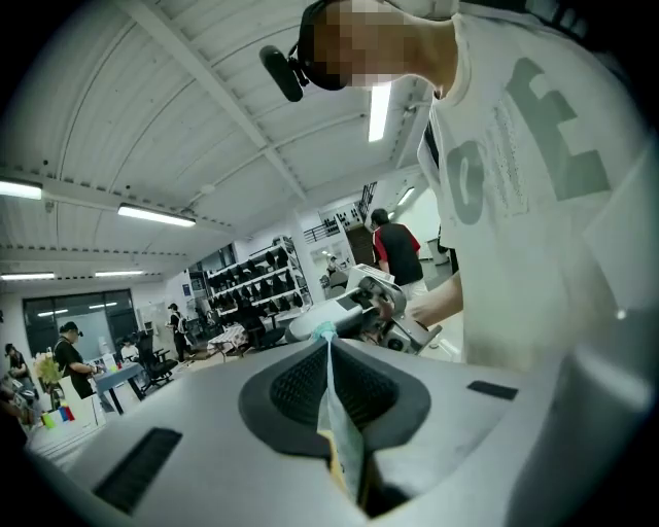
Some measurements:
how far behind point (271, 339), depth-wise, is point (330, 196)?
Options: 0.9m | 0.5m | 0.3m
0.9m

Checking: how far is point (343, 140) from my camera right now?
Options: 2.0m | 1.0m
2.0m

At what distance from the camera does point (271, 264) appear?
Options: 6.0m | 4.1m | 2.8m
2.8m

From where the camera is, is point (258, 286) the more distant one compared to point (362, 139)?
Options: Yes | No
Yes

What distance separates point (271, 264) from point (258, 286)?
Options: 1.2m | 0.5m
0.5m

